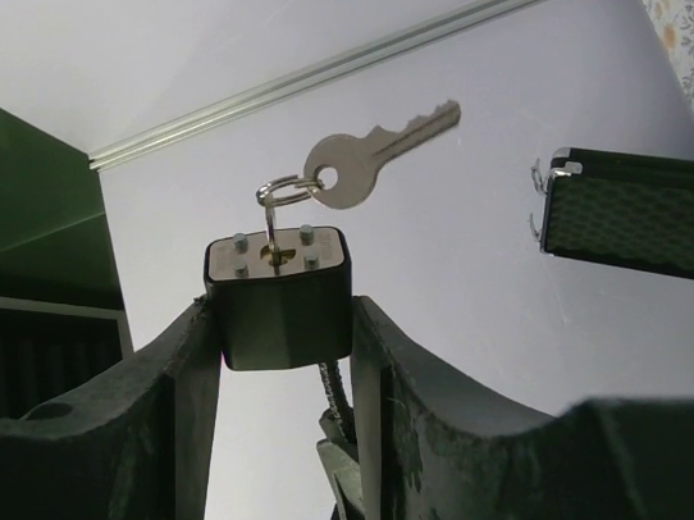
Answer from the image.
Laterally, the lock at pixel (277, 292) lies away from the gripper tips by 2 mm to the left.
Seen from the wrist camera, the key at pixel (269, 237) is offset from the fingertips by 4 mm to the left.
